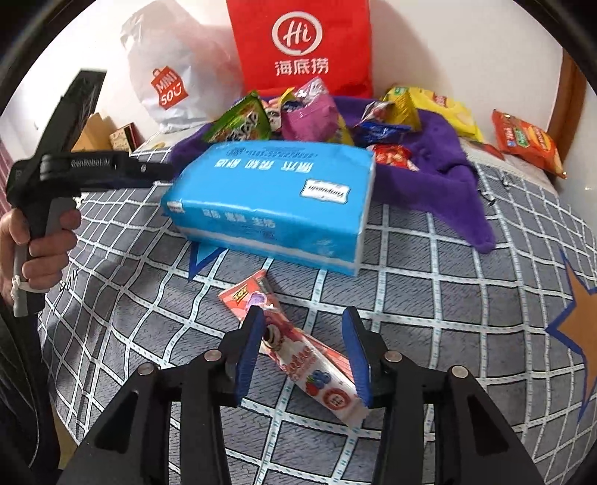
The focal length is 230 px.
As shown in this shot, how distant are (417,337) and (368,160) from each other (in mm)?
124

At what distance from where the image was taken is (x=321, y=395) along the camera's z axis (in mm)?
99

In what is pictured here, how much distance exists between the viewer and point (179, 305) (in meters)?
0.16

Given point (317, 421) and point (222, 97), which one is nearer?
point (317, 421)

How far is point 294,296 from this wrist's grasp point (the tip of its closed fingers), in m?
0.03

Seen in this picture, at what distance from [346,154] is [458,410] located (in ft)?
0.52

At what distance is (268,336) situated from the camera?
11.9 centimetres

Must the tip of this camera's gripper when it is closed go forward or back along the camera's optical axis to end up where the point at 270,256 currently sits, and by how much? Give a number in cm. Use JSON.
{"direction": "forward", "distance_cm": 4.2}

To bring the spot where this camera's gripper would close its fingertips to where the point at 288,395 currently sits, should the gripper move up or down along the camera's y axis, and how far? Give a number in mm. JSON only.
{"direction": "down", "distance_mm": 43}

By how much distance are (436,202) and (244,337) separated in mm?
183

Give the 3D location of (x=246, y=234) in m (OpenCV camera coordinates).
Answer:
(-0.039, -0.013, 0.154)

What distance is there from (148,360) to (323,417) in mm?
127

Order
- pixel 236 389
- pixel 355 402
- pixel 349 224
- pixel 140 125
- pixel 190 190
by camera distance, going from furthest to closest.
1. pixel 140 125
2. pixel 190 190
3. pixel 349 224
4. pixel 355 402
5. pixel 236 389

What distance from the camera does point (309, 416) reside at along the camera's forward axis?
10.3 cm

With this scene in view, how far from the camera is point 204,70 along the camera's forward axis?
292 millimetres

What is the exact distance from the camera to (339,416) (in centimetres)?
9.5

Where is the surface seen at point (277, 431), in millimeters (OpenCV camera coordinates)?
(-14, 98, 99)

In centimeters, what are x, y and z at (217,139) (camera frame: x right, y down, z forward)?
(-8.6, -11.5, 19.9)

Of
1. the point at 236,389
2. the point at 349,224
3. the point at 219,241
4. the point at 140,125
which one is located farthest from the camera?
the point at 140,125

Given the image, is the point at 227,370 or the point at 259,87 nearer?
the point at 227,370

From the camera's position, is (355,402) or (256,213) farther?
(256,213)

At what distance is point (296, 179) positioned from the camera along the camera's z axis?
0.453 feet

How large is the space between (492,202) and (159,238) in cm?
35.5

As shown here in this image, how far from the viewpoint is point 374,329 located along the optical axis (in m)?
0.14

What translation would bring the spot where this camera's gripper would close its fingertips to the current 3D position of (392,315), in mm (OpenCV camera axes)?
(57, 4, 10)

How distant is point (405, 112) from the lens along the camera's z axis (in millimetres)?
239
